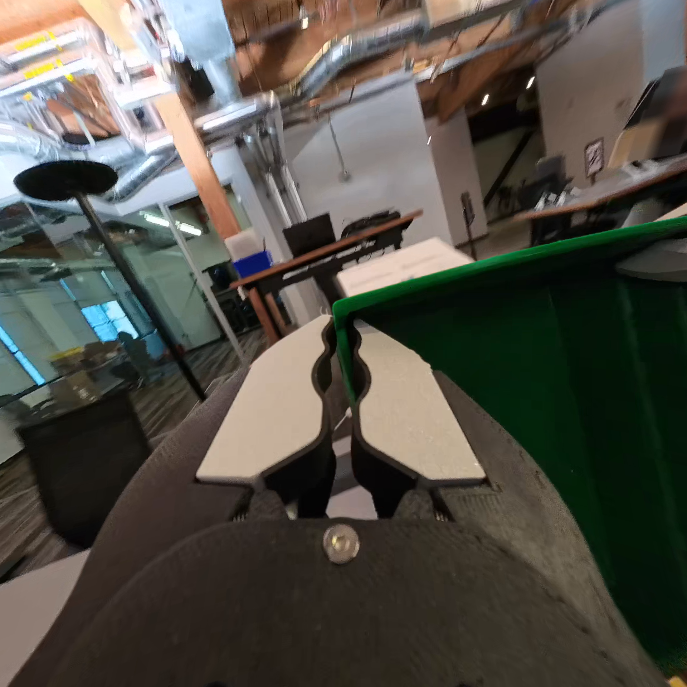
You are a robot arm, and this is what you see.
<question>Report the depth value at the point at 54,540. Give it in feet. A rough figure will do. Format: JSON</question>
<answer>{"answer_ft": 7}</answer>
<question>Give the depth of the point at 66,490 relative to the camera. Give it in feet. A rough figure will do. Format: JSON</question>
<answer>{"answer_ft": 3}</answer>
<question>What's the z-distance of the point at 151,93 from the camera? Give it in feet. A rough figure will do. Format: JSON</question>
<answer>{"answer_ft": 7}</answer>
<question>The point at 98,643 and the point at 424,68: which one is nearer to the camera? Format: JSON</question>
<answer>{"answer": "point at 98,643"}</answer>
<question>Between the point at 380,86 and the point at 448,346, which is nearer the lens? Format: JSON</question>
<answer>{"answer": "point at 448,346"}</answer>
